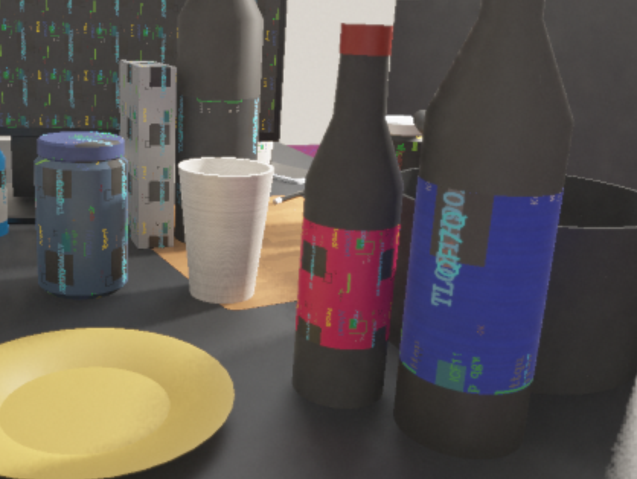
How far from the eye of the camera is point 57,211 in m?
0.56

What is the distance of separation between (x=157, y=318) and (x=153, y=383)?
11.5 centimetres

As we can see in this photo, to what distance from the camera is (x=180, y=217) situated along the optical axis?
74.9cm

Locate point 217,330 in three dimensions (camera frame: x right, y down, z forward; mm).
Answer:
(-78, 70, 549)

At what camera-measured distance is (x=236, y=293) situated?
601mm

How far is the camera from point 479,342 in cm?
39.5

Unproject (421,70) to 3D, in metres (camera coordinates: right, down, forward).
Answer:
(0.206, -0.342, 1.473)

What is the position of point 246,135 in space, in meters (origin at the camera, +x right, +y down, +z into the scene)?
(-0.074, -0.107, 0.726)

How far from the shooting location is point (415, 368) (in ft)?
1.37

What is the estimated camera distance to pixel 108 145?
0.56 m

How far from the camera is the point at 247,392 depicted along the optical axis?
1.513 ft

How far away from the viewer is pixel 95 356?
47.3 cm

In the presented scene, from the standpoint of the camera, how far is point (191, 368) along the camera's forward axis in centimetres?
46.0
